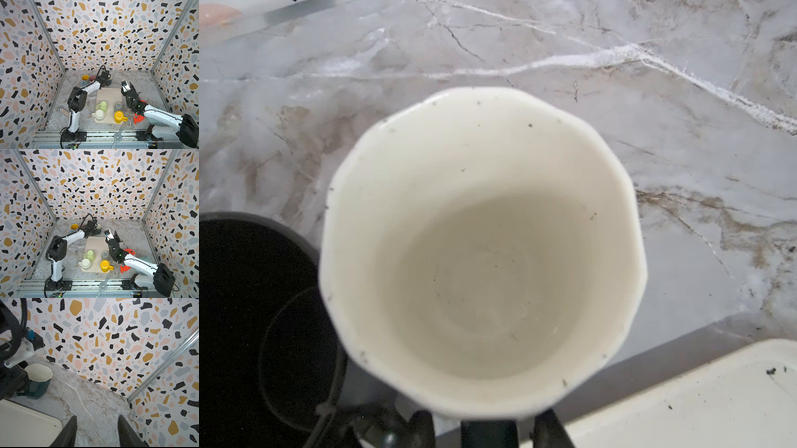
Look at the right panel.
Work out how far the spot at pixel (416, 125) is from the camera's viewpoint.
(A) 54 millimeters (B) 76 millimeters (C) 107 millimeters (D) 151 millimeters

(C) 107 millimeters

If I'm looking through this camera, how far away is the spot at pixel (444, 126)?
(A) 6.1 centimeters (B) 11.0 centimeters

(B) 11.0 centimeters

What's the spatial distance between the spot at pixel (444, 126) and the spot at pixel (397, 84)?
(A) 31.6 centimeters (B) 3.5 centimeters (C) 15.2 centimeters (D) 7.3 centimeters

(C) 15.2 centimeters

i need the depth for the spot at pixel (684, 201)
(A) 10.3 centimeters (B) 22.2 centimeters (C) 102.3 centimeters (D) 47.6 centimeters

(B) 22.2 centimeters

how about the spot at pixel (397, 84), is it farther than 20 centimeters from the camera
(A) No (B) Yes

(B) Yes

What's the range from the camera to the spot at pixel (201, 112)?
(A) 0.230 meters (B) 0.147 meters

(A) 0.230 meters

